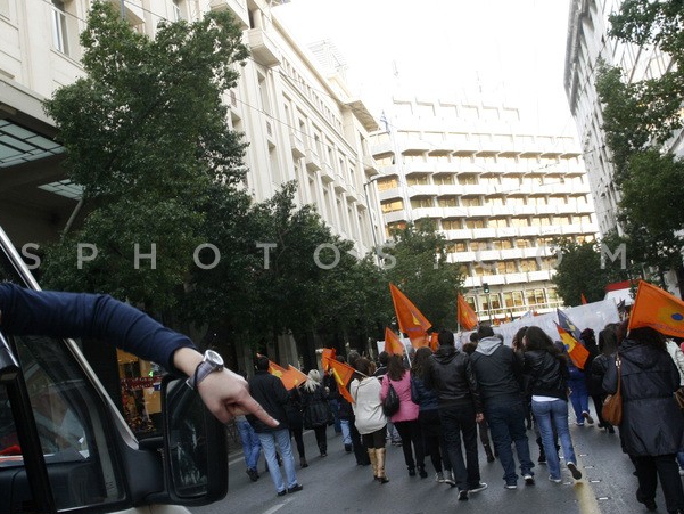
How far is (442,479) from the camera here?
9.89m

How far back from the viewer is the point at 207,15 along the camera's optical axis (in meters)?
13.7

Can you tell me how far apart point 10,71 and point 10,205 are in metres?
3.23

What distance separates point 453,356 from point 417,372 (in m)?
0.90

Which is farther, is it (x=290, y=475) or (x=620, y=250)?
(x=620, y=250)

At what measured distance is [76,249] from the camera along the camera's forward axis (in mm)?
13127

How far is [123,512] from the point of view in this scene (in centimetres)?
198

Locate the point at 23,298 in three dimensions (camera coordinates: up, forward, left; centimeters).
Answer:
(-9, 174, 72)

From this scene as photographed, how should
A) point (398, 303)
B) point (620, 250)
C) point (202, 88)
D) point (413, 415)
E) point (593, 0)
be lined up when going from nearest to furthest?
point (413, 415) < point (202, 88) < point (398, 303) < point (620, 250) < point (593, 0)

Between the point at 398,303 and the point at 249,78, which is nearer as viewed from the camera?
the point at 398,303

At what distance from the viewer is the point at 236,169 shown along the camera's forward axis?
23836mm

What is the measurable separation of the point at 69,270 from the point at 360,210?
148 feet

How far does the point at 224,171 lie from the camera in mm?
21437

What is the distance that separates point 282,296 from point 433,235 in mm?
34312

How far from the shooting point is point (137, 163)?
1336 cm

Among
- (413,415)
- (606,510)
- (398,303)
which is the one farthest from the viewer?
(398,303)

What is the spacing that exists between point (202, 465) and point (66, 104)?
506 inches

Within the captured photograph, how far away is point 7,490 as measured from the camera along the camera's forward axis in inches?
78.9

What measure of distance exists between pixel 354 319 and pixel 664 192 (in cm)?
1252

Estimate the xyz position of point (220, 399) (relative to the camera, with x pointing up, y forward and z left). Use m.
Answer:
(-0.28, 1.53, 0.24)

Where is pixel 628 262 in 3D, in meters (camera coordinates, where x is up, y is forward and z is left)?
(-0.22, 33.04, -11.35)

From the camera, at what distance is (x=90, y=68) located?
13.8m
